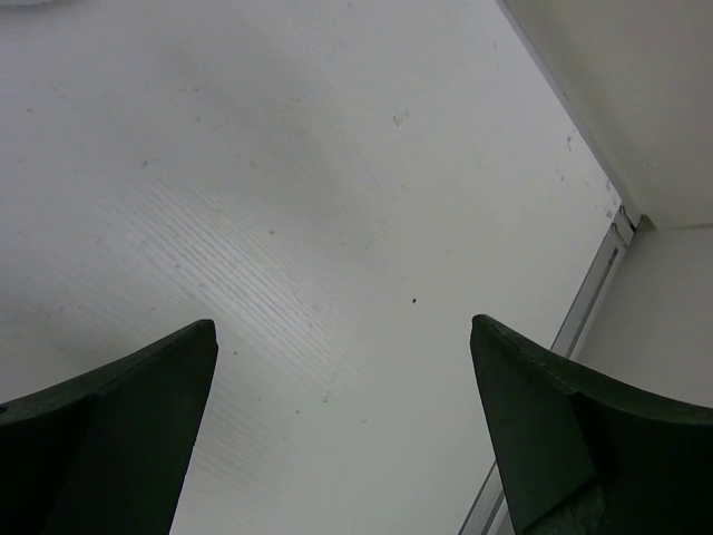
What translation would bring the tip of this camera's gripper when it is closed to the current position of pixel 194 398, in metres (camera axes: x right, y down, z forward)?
(-0.043, 0.018, -0.020)

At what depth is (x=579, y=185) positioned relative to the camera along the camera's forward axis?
0.47 metres

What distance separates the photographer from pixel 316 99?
1.049 ft

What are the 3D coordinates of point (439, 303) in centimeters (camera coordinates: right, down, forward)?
(6.8, 2.8, 37.0)

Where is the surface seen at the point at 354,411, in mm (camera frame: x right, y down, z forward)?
(-3, 104, 326)

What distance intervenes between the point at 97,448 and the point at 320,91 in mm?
292

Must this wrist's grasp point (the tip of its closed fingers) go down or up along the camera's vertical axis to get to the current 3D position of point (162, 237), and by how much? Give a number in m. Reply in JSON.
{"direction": "up", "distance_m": 0.039}

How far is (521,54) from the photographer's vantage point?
17.11 inches

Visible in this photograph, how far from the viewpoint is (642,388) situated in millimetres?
436

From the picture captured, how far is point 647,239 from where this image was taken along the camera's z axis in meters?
0.56

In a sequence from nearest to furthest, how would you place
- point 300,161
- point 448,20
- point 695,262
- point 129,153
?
point 129,153 → point 300,161 → point 448,20 → point 695,262

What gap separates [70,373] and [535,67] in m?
0.47

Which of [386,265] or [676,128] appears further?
[676,128]

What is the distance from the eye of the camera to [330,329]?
319mm

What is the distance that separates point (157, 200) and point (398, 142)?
0.19 m

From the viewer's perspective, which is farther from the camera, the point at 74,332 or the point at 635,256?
the point at 635,256

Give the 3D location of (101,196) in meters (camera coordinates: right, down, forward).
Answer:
(-0.147, -0.042, 0.250)

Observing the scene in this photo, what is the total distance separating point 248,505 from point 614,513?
0.27m

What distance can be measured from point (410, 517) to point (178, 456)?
28.7cm

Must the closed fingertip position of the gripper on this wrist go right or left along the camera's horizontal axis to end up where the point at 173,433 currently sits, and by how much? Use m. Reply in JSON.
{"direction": "left", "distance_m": 0.043}

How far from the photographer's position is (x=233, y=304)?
285 millimetres

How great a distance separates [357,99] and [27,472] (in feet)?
1.05

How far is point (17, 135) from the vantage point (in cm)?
23.1

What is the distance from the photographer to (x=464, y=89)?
1.289ft

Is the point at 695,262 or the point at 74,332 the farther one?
the point at 695,262

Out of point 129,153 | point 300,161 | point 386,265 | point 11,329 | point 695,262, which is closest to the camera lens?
point 11,329

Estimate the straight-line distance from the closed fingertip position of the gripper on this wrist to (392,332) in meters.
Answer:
0.20
